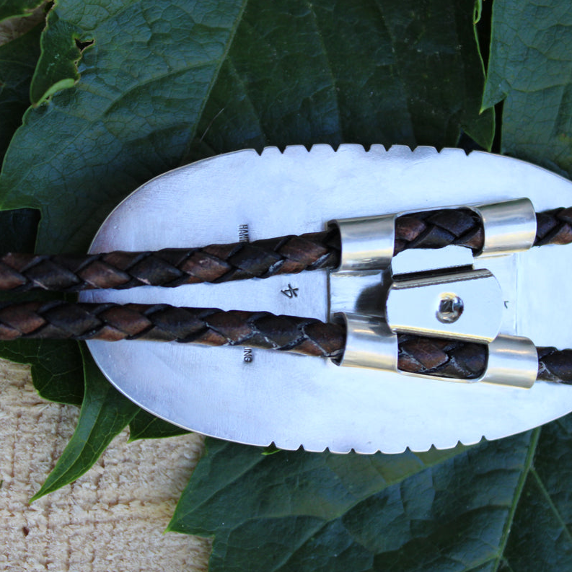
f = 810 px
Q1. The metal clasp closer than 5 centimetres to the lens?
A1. No.

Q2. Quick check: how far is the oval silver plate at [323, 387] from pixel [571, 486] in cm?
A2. 4.5

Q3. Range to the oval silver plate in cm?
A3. 11.2

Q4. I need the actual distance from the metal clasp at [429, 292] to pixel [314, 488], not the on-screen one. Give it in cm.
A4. 3.5

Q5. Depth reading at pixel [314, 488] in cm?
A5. 12.2

